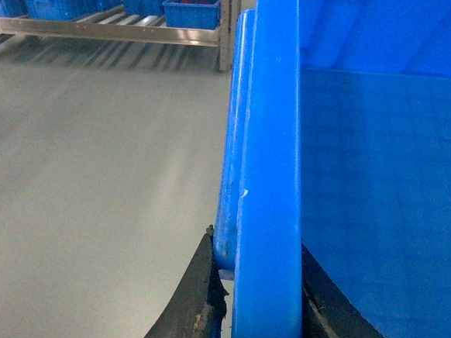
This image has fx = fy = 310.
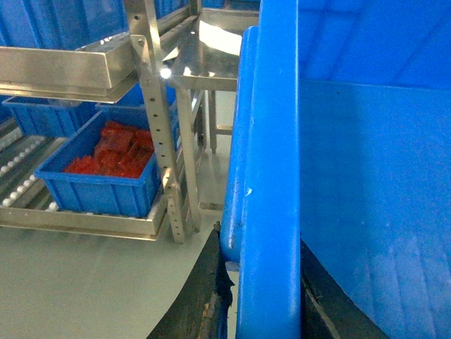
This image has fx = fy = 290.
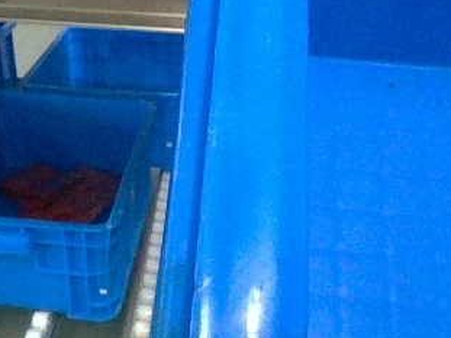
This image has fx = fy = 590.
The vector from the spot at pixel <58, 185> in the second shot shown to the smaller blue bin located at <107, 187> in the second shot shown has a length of 16.1 cm.
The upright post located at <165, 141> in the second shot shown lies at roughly 84.5 cm from the camera.
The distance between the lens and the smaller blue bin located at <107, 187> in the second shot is 87.3 cm.
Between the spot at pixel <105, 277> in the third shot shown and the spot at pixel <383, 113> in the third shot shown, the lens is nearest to the spot at pixel <383, 113> in the third shot shown.
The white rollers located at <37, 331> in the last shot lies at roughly 77.6 cm from the camera.
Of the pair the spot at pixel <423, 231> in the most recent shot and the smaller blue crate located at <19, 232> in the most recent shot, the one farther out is the smaller blue crate located at <19, 232> in the most recent shot.
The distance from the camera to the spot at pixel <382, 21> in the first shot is 24.0 cm.
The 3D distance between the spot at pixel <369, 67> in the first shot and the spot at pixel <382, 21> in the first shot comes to 4.9 cm.
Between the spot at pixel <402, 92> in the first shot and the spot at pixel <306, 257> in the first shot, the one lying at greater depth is the spot at pixel <402, 92> in the first shot.
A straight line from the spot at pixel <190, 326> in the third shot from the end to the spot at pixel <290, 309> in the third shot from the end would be 2.2 cm long.
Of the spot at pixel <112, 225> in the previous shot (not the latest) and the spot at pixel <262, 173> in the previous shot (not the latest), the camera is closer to the spot at pixel <262, 173> in the previous shot (not the latest).
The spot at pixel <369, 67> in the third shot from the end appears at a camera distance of 28.4 cm.
